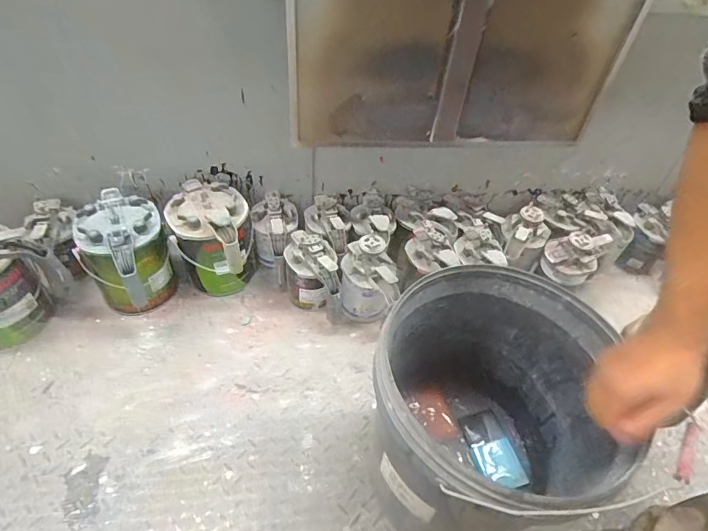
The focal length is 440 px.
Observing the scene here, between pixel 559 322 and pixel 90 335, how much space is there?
2.938 ft

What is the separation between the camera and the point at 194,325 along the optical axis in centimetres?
97.2

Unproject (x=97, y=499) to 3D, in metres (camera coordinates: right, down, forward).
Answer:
(-0.424, 0.386, 0.730)

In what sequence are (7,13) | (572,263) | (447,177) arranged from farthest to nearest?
(447,177) → (572,263) → (7,13)

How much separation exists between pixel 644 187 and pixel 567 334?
78.8 cm

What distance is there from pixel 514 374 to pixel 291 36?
0.704m

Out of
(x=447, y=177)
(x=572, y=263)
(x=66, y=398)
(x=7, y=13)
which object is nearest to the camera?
(x=7, y=13)

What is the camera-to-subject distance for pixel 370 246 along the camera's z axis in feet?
2.983

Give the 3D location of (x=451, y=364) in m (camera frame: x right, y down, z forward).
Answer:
(0.178, 0.181, 0.805)

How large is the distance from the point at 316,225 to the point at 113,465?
23.88 inches

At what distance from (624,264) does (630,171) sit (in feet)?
0.798

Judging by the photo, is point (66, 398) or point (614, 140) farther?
point (614, 140)

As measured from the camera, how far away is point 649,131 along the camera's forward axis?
41.12 inches

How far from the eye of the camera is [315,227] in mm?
1020

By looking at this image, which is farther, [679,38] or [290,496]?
[679,38]

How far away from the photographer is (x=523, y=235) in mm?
1045

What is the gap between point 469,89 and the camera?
0.856 metres

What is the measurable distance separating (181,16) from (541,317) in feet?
2.456

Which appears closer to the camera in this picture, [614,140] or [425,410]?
[425,410]

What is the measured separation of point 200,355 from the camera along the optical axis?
918 mm

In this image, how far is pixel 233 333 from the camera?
0.975 meters

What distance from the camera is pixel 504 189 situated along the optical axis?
1148 mm

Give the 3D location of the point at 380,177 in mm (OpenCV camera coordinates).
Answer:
(66, -217, 1088)
